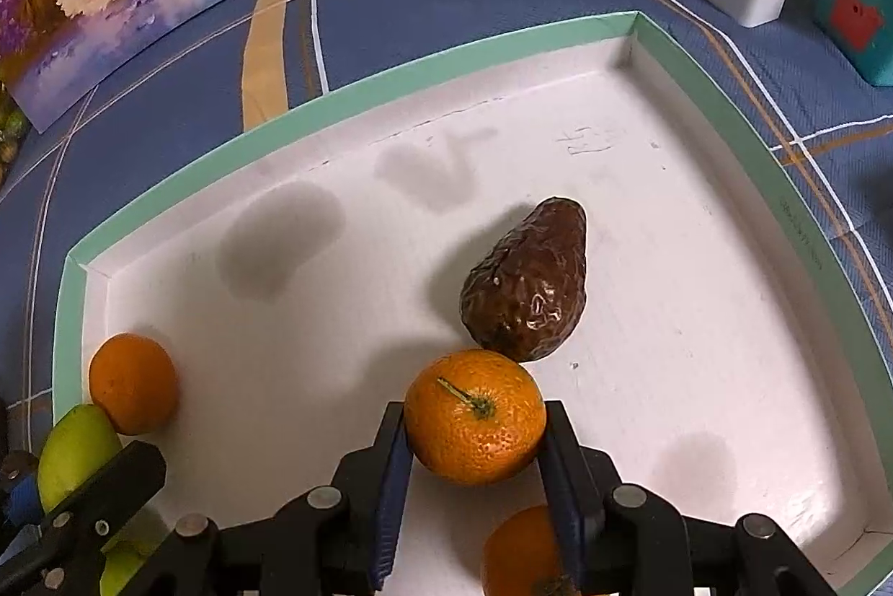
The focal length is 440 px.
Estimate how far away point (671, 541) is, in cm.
6.2
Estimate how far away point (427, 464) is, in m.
0.104
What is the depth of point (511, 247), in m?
0.121
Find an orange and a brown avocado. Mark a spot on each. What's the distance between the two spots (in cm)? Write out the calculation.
Orange: at (473, 409), depth: about 10.0 cm
Brown avocado: at (522, 301), depth: about 11.2 cm
Gap in the image plane: about 2.8 cm
Depth gap = 11.2 - 10.0 = 1.2 cm
Straight-line distance = sqrt(gap in the image plane^2 + depth gap^2) = sqrt(2.8^2 + 1.2^2) = 3.0 cm
